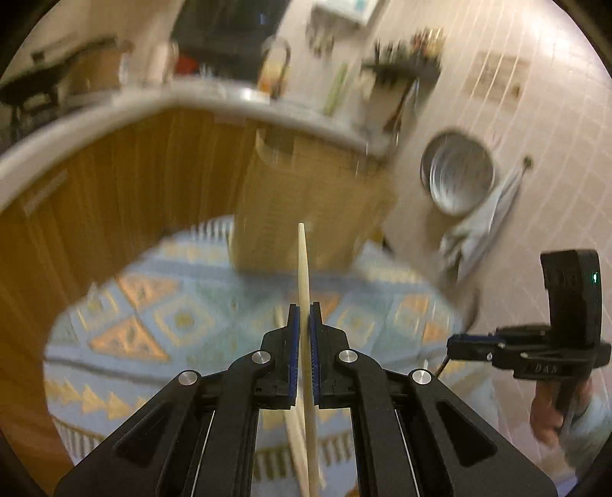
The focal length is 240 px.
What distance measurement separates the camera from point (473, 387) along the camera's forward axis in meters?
0.265

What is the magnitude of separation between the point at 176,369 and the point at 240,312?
0.304ft

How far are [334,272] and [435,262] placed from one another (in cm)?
46.0

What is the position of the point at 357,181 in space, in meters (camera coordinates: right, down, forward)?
(0.054, -0.076, 0.236)

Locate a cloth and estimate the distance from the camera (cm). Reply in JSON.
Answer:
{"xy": [482, 229], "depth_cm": 48.0}

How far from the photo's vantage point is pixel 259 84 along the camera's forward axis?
114.0 centimetres

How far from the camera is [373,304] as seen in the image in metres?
0.326

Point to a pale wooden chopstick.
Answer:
(304,268)

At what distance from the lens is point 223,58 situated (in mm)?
1047

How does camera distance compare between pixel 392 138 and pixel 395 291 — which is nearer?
pixel 395 291

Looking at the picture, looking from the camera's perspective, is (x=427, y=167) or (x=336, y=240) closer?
(x=336, y=240)

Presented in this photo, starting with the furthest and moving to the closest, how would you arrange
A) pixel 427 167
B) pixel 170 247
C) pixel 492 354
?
pixel 427 167
pixel 170 247
pixel 492 354

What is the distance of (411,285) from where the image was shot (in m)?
0.405

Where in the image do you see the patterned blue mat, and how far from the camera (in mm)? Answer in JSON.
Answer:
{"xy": [184, 317], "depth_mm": 204}

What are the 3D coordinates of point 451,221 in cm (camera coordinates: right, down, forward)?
(49.1, -10.6, 67.8)

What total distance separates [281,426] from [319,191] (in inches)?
8.83

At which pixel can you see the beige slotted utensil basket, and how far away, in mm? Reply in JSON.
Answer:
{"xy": [306, 199], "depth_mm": 233}

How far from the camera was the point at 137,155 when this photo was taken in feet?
1.935

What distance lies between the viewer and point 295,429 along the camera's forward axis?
0.164 meters

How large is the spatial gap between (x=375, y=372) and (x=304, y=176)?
0.183 metres

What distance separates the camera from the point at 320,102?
1.327 metres

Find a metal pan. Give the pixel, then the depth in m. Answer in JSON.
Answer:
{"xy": [457, 178], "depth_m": 0.651}
